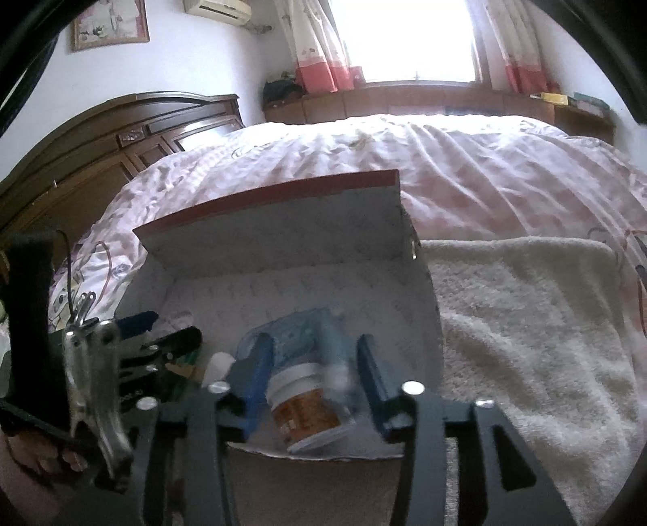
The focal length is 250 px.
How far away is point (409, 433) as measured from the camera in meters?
0.061

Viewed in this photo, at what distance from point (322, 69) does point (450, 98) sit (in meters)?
1.185

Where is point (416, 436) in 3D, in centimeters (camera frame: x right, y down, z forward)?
(2.9, 4.4, 5.4)

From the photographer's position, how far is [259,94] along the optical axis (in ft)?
6.156

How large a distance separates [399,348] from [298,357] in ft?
0.224

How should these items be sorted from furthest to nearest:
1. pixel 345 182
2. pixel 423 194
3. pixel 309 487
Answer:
pixel 423 194, pixel 345 182, pixel 309 487

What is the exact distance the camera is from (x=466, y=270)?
0.183 metres

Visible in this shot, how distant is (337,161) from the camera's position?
1.217 feet

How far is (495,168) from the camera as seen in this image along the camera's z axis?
256 mm

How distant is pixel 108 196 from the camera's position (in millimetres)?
713

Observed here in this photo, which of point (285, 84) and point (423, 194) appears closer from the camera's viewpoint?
point (423, 194)

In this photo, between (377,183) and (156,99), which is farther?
(156,99)

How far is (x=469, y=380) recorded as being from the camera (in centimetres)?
12.8

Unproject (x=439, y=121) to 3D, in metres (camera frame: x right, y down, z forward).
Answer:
(0.526, -0.646, 0.786)

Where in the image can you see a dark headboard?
[101,154]

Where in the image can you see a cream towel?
(526, 324)

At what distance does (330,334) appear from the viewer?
0.504ft

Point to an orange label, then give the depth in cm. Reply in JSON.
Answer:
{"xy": [307, 409], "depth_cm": 11.0}

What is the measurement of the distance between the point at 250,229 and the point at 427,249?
0.524ft

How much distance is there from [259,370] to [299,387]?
37 mm
